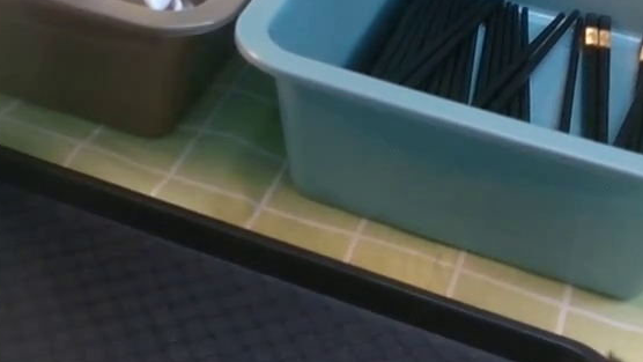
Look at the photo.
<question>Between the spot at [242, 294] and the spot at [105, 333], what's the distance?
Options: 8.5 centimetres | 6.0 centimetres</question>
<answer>6.0 centimetres</answer>
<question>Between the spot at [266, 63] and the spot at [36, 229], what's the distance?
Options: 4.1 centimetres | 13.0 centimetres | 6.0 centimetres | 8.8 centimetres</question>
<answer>13.0 centimetres</answer>
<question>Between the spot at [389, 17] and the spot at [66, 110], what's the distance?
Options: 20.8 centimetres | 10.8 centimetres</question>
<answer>20.8 centimetres</answer>
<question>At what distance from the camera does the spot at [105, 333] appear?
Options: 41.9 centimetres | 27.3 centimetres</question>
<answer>41.9 centimetres</answer>
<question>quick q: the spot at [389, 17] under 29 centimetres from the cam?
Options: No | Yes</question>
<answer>No</answer>
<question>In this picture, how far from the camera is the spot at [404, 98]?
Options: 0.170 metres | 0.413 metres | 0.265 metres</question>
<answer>0.413 metres</answer>
